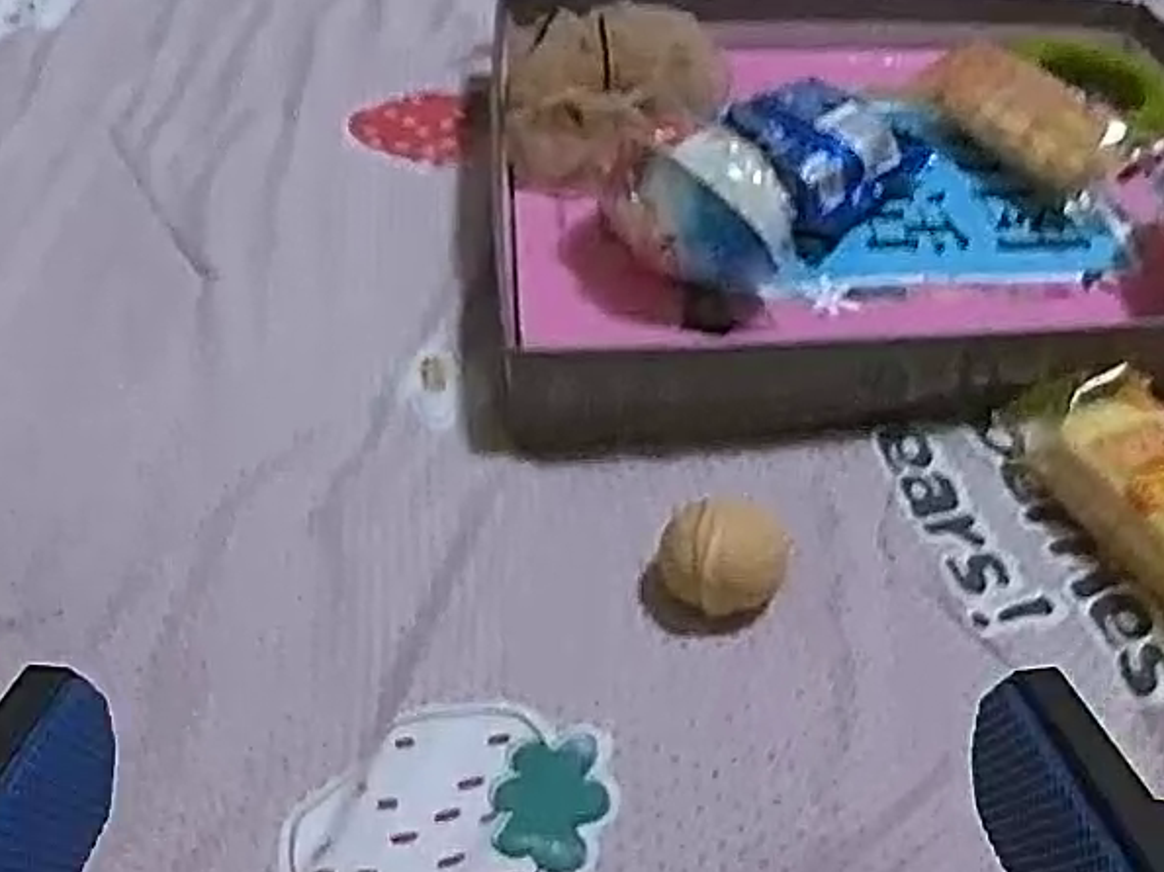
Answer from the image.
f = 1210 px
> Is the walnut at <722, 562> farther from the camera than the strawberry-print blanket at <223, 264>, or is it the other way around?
the strawberry-print blanket
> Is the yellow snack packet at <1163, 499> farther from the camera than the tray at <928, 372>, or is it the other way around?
the tray
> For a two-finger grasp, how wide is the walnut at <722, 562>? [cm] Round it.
3 cm
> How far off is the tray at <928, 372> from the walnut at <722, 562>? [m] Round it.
0.10 m
